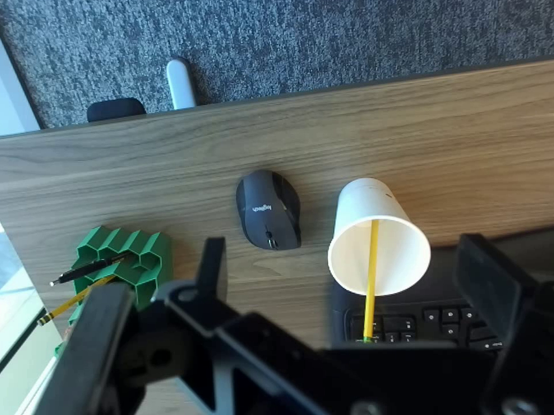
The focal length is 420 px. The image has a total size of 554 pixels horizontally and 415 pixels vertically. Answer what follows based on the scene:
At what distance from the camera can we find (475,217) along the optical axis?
475mm

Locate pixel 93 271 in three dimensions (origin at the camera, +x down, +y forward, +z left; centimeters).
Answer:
(7.2, 47.0, 20.6)

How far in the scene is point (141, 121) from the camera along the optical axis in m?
0.465

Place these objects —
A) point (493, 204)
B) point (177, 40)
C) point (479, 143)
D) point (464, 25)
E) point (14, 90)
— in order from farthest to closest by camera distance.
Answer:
1. point (14, 90)
2. point (177, 40)
3. point (464, 25)
4. point (493, 204)
5. point (479, 143)

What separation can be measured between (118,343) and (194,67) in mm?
1193

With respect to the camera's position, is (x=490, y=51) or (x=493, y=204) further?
(x=490, y=51)

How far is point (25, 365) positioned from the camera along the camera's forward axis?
144.9 centimetres

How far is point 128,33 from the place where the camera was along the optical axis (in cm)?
115.8

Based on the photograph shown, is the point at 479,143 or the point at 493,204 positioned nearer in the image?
the point at 479,143

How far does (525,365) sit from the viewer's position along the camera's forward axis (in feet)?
0.269

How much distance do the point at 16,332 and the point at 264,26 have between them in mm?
1367

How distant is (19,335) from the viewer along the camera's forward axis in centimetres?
150.1

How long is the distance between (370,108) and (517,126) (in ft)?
0.474

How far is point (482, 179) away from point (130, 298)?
0.431m

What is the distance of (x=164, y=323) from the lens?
111 mm

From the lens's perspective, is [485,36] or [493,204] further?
[485,36]

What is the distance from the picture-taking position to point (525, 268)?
474 mm

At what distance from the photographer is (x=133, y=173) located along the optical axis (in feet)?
1.627

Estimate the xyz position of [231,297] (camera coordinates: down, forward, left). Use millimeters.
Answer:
(122, 568, 61)

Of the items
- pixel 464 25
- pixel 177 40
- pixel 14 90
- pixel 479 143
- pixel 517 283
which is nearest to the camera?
pixel 517 283

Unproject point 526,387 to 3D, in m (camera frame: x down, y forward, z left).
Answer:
(0.031, 0.074, -0.043)

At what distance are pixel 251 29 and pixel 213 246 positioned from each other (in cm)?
109.5

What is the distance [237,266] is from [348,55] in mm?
801
